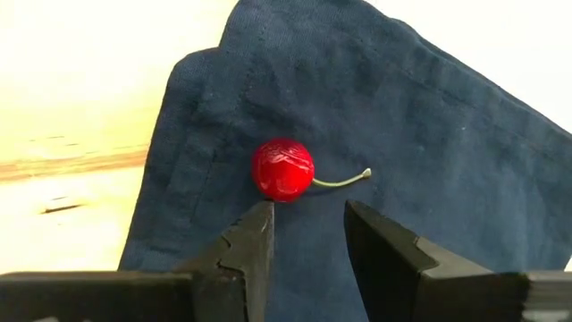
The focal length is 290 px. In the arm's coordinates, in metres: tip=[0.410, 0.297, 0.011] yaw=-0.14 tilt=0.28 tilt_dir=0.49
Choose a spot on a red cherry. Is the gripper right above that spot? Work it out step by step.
Red cherry: at (283, 170)
Where the gripper would land: (307, 206)
Gap right in the image: about -0.013 m
Gap up in the image: about 0.018 m
Image right, in the arm's axes = (cos(yaw), sin(yaw)) = (cos(-0.14), sin(-0.14)) = (0.990, -0.140)
Image up, in the arm's axes = (-sin(yaw), cos(yaw)) = (0.140, 0.990)
Move = gap right * image right + gap up * image up = -0.013 * (0.990, -0.140) + 0.018 * (0.140, 0.990) = (-0.010, 0.020) m
Goal = tip + move = (0.410, 0.297) + (-0.010, 0.020) = (0.400, 0.317) m
Length of the move = sqrt((-0.010)^2 + 0.020^2) = 0.022 m
Lined up (within 0.02 m)? 0.022 >= 0.02, so no
